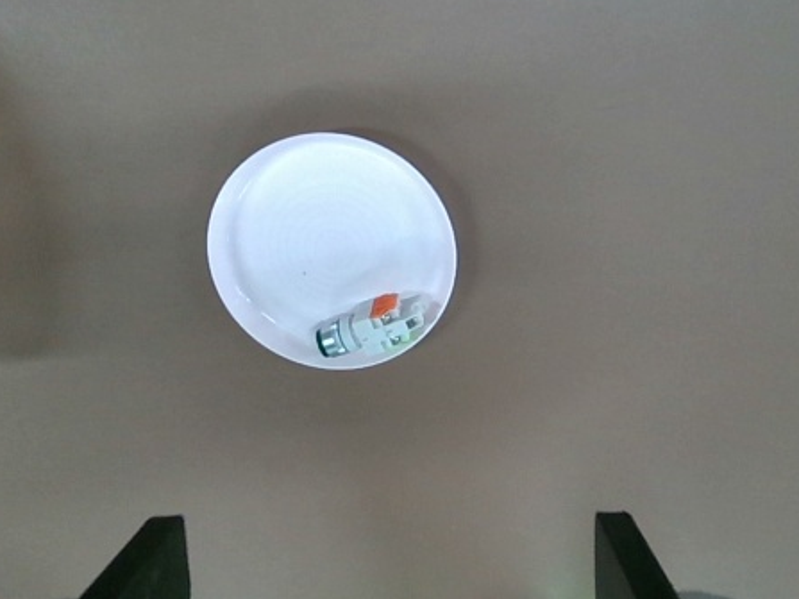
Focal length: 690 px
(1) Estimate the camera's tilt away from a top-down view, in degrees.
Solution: 24 deg
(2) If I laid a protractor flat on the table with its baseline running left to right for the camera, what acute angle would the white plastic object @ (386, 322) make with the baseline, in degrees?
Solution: 16 deg
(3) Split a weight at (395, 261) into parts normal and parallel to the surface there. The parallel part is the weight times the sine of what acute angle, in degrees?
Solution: 2 deg
